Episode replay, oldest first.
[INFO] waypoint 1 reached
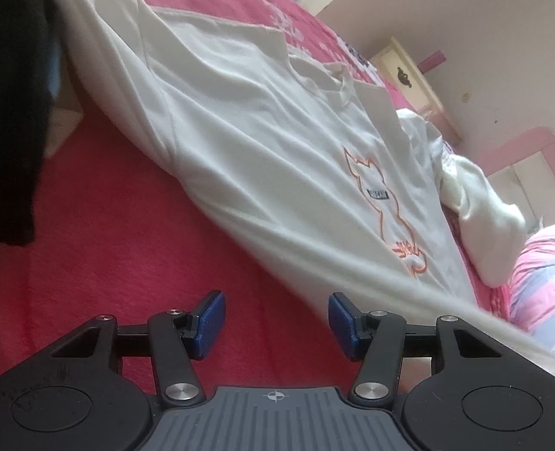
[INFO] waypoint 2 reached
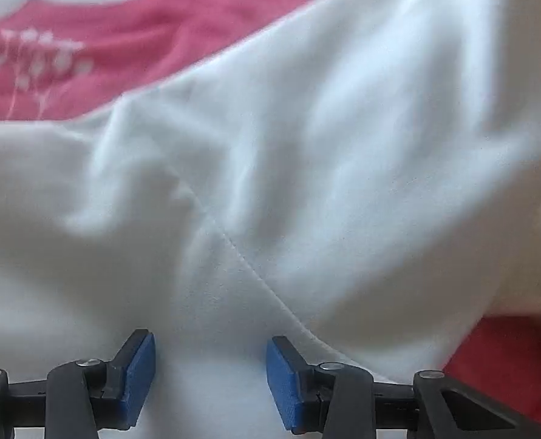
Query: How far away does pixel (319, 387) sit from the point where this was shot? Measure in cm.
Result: 9.9
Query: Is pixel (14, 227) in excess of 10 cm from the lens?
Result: yes
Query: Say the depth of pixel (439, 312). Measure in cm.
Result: 15.0
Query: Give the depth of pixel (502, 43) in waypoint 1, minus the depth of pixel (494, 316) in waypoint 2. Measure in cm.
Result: 113.6
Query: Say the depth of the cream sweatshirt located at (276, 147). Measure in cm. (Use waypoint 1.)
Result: 25.1
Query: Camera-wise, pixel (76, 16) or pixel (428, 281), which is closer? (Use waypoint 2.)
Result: pixel (428, 281)
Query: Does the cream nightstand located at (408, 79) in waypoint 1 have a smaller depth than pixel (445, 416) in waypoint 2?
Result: no
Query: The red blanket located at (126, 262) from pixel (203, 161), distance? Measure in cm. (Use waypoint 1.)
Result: 6.9
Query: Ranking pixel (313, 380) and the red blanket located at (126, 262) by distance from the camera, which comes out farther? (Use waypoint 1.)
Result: pixel (313, 380)
